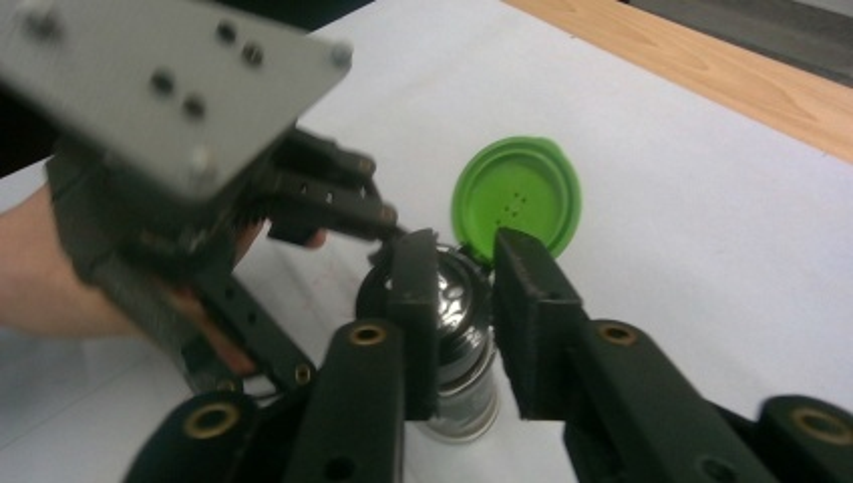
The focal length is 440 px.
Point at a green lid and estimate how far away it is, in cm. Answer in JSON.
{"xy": [516, 192], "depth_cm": 12.9}
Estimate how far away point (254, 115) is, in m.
0.097
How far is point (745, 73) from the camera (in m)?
0.337
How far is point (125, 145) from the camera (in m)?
0.080
